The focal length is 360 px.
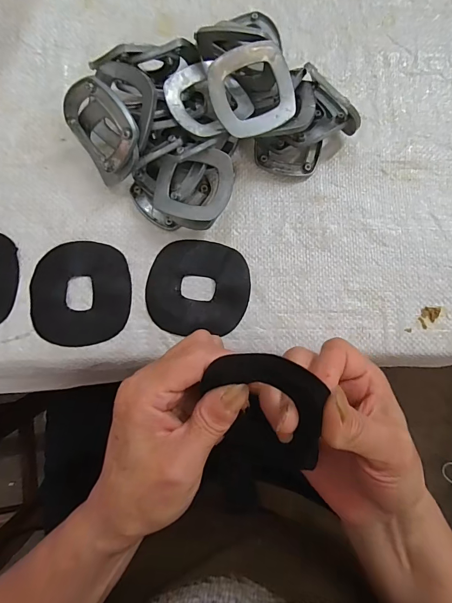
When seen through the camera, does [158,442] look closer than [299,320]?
Yes

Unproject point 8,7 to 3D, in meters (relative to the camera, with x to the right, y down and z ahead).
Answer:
(-0.192, -0.261, 0.311)

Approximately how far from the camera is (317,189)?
0.983 feet

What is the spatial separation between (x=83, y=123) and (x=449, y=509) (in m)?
1.198

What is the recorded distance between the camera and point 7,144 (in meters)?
0.310

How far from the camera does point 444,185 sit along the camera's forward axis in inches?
11.64

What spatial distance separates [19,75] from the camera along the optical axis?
0.306 m

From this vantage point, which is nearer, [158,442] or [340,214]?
[158,442]

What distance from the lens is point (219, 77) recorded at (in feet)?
0.775

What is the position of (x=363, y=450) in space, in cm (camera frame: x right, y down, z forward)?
(7.0, 7.3, 18.6)

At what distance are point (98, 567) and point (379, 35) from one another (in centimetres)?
45.2

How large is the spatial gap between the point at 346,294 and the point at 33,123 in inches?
11.99

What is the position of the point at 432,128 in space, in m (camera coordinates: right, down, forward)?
(0.187, -0.156, 0.296)

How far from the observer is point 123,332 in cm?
30.1

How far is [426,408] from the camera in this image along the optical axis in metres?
1.004

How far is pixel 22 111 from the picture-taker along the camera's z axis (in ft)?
1.017

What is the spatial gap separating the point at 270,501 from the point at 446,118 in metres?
0.386

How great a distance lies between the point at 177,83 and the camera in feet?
0.849

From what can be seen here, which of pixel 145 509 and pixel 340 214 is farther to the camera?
pixel 340 214

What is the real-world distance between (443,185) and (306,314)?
0.168 meters

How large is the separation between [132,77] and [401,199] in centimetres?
23.7
